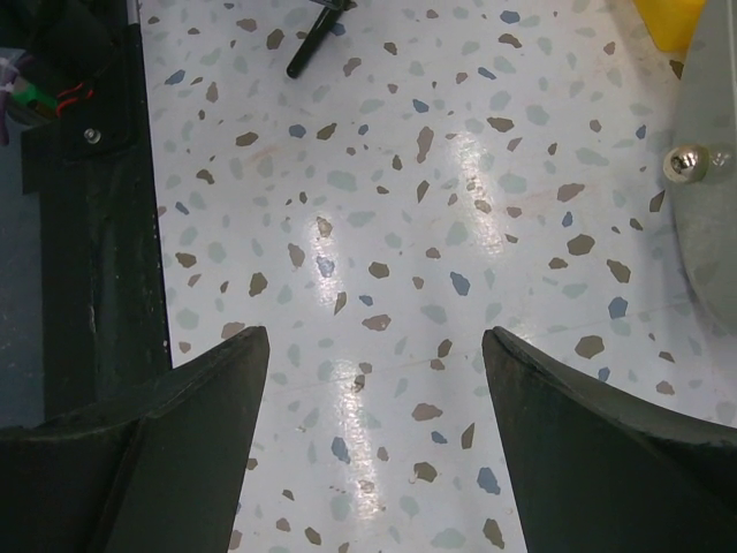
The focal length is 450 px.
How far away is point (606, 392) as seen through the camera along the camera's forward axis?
9.0cm

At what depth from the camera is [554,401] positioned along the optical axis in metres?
0.09

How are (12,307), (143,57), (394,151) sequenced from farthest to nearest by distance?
(143,57) → (12,307) → (394,151)

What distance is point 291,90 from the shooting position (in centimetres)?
38.8

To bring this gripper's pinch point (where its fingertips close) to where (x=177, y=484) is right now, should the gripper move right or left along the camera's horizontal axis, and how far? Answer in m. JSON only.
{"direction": "left", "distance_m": 0.036}

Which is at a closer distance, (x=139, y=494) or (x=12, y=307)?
(x=139, y=494)

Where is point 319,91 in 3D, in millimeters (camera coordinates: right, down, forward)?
(-49, -163, 383)

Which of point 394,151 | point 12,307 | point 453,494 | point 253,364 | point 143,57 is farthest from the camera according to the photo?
point 143,57

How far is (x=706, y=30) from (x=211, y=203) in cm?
36.0

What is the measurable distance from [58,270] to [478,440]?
0.37 m

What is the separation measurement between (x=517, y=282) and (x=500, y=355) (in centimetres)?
20.3

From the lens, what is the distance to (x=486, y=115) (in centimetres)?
35.1

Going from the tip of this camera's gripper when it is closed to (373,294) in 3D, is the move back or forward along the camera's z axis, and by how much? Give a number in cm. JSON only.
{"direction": "forward", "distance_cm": 19.0}

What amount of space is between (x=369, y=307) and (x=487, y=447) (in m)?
0.13

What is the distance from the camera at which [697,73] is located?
26.5cm

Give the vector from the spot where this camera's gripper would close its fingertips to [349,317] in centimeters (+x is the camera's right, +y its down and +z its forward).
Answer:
(-2.0, 0.7, 19.0)

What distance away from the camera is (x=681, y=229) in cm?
28.8

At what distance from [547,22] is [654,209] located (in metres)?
0.17

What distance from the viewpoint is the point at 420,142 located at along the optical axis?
357 millimetres

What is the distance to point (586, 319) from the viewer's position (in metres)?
0.31

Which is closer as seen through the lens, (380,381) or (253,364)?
(253,364)

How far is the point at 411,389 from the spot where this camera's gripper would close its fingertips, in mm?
183

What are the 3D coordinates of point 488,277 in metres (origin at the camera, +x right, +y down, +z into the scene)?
(0.080, -0.005, 0.327)

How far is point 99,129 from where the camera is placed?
1.329ft

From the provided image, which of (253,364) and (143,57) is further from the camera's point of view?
(143,57)

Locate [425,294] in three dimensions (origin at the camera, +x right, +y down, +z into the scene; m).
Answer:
(0.035, 0.008, 0.333)

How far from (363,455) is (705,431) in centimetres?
27.7
